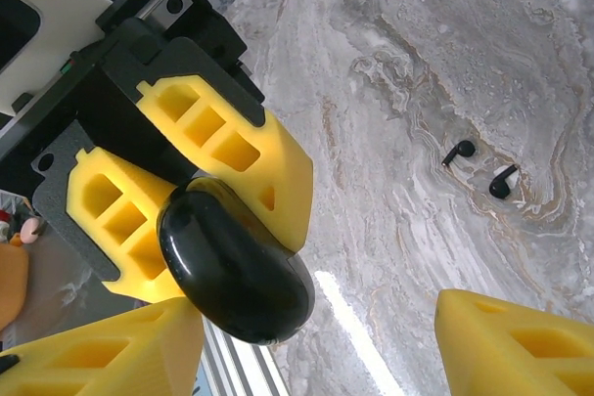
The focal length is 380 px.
In this wrist-cam shot, is the earbud seen at [466, 150] on the left or the right side of the fingers?

right

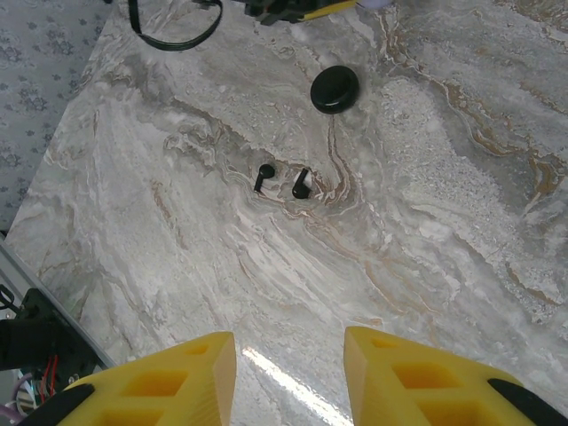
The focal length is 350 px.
In this wrist-cam shot, is the small round black disc seen at [334, 92] on the left or the right side of the fingers?

right

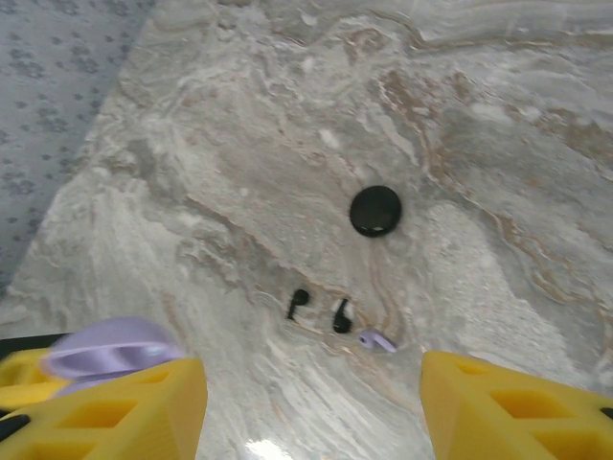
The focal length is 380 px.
In this wrist-cam shot, is the small lilac earbud seen at [369, 337] on the left or the right side of the fingers?

right

